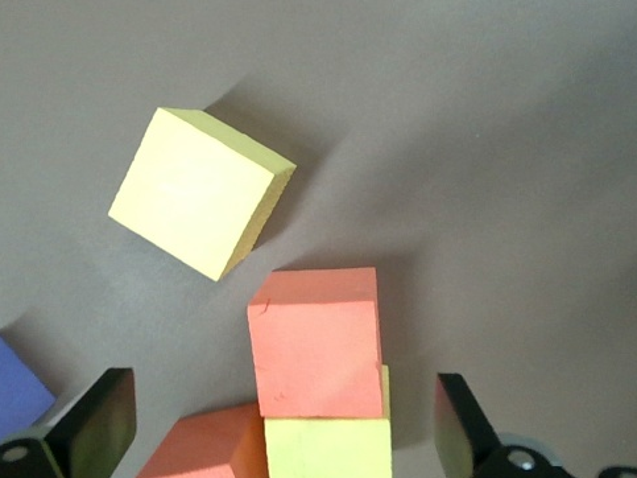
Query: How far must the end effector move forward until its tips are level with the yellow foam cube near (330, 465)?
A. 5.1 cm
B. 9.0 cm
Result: B
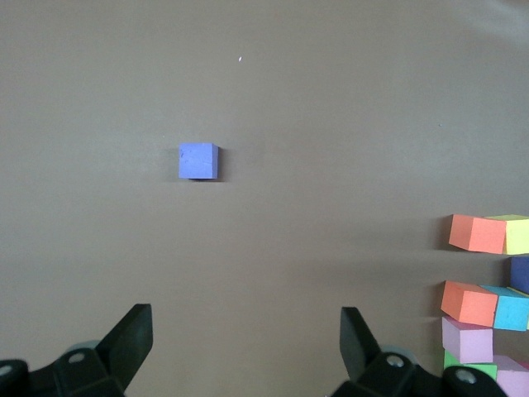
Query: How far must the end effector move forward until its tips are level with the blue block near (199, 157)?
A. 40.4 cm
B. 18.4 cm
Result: A
